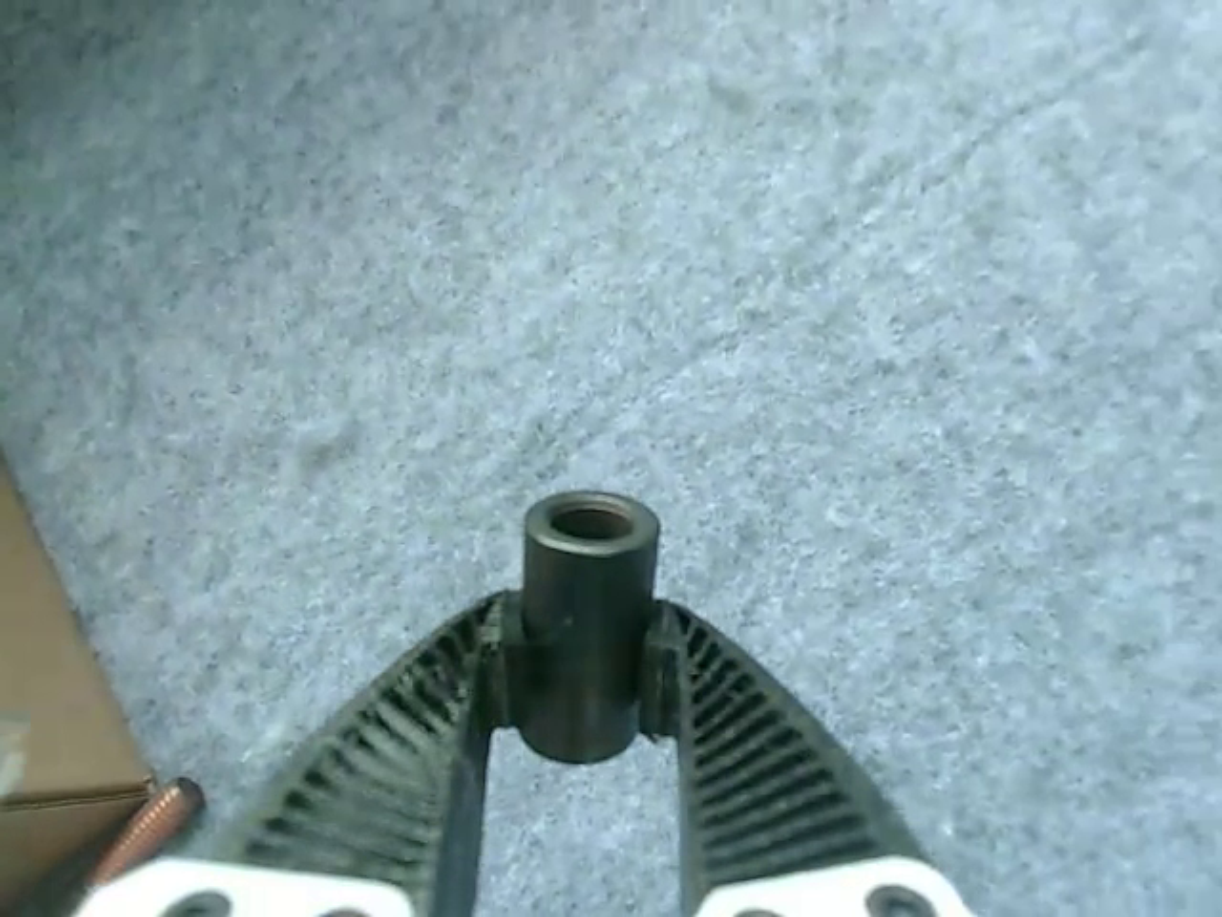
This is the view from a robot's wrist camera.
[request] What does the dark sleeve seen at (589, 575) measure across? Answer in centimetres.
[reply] roughly 1.6cm
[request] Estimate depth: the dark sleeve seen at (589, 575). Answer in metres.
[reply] roughly 0.110m
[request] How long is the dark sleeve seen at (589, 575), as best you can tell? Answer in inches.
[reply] roughly 1.5in
